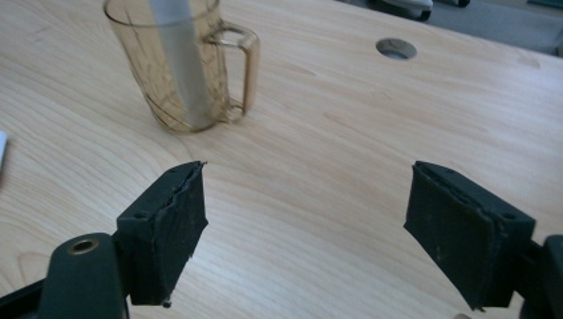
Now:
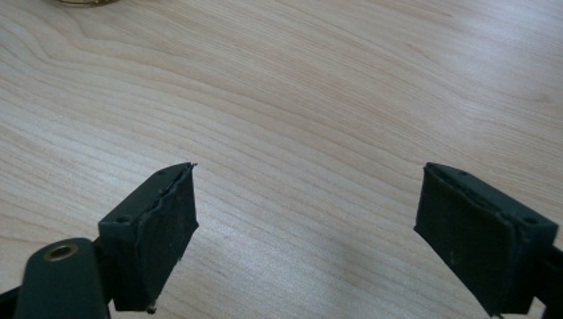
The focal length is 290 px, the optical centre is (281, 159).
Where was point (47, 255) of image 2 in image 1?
on the gripper
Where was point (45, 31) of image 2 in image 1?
[165, 156]
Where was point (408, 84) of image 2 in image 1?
hidden
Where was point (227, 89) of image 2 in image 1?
[303, 208]
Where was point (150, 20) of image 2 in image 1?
[239, 144]
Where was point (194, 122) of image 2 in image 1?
[280, 239]
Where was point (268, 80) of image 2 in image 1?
[335, 199]
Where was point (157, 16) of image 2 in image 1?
[244, 140]
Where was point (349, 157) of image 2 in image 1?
[407, 274]
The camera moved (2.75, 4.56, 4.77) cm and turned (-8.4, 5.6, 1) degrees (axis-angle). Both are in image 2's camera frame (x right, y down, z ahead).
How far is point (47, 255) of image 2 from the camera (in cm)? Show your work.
Match in image 1: it moves with the camera, so can't triangulate
Depth by eye ≈ 5.8 cm
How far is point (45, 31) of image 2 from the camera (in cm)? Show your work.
Match in image 1: (165, 156)
Lens distortion: small
With the camera's turn undone = (165, 156) rotated by (8.4, -5.6, -1) degrees = (129, 114)
Disparity in x = 129 − 45 = 84 px
Pixels from centre = 129 − 281 = -152 px
Depth = (focal length × move right − pixels from centre × move ahead) / disparity = (290 × 2.75 − (-152) × 4.77) / 84 = (797.5 − (-725.04)) / 84 = 1522.54 / 84 = 18.1 cm
